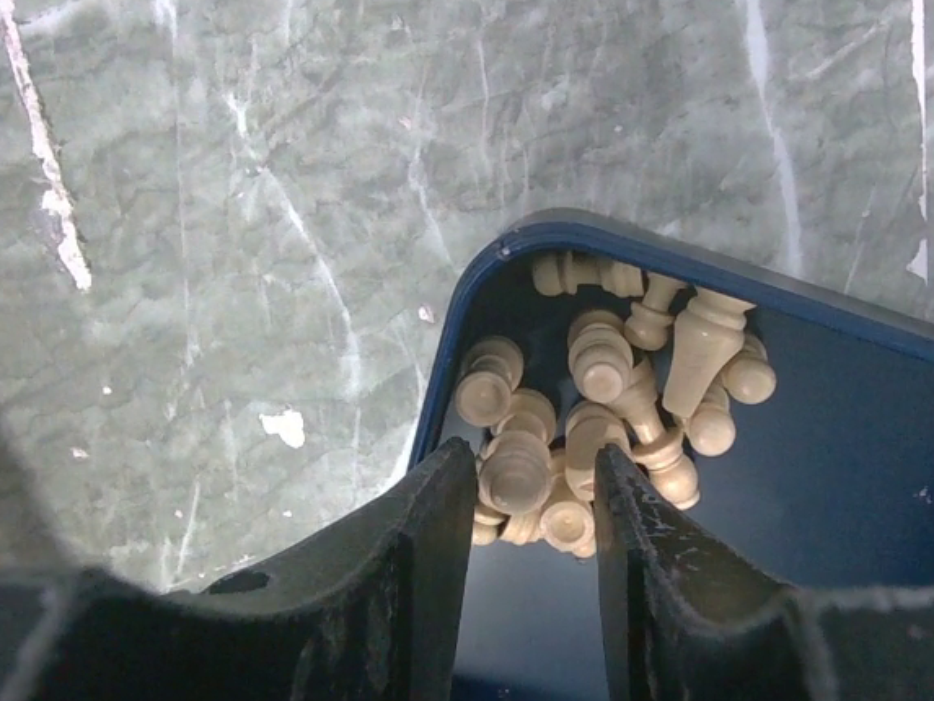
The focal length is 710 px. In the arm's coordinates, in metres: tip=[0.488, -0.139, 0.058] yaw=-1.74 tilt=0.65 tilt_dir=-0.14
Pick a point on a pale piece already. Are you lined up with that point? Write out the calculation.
Pale piece already: at (494, 362)
Where the gripper would land, going straight down: (536, 429)
Gap right in the picture ≈ -0.012 m
Gap up in the picture ≈ 0.011 m
Picture right, in the arm's axes = (cos(yaw), sin(yaw)) = (cos(-1.74), sin(-1.74)) = (-0.168, -0.986)
Picture up, in the arm's axes = (-sin(yaw), cos(yaw)) = (0.986, -0.168)
Move = gap right * picture right + gap up * picture up = -0.012 * (-0.168, -0.986) + 0.011 * (0.986, -0.168) = (0.013, 0.010) m
Target = tip + move = (0.488, -0.139) + (0.013, 0.010) = (0.501, -0.129) m
Length of the move = sqrt(0.013^2 + 0.010^2) = 0.016 m
Lined up (within 0.02 m)? 0.016 < 0.02, so yes
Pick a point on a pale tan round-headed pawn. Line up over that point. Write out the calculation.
Pale tan round-headed pawn: at (600, 351)
Where the gripper would land, going straight down: (536, 429)
Gap right in the picture ≈ 0.014 m
Gap up in the picture ≈ 0.020 m
Picture right, in the arm's axes = (cos(yaw), sin(yaw)) = (cos(-1.74), sin(-1.74)) = (-0.168, -0.986)
Picture up, in the arm's axes = (-sin(yaw), cos(yaw)) = (0.986, -0.168)
Move = gap right * picture right + gap up * picture up = 0.014 * (-0.168, -0.986) + 0.020 * (0.986, -0.168) = (0.017, -0.017) m
Target = tip + move = (0.488, -0.139) + (0.017, -0.017) = (0.505, -0.156) m
Length of the move = sqrt(0.017^2 + (-0.017)^2) = 0.024 m
Lined up before moving (within 0.02 m)? 0.024 >= 0.02, so no
